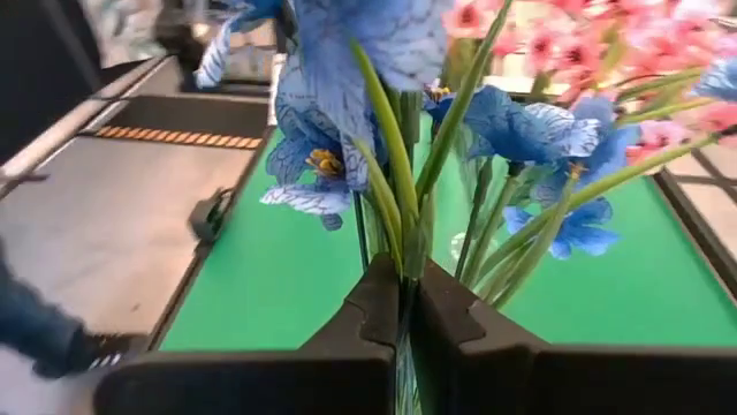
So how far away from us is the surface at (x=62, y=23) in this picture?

226.5 cm or so.

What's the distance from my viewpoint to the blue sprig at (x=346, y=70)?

9.6 cm, roughly.

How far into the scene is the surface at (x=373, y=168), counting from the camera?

Its depth is about 10.0 cm.

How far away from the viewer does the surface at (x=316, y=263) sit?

Roughly 56.5 cm from the viewpoint.

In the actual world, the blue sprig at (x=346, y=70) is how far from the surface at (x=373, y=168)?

About 2.6 cm apart.

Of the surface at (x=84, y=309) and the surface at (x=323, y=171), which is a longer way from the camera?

Farther: the surface at (x=84, y=309)

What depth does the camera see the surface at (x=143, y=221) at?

The camera is 176.7 cm from the surface at (x=143, y=221).

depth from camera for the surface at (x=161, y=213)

Close to 180.6 cm.

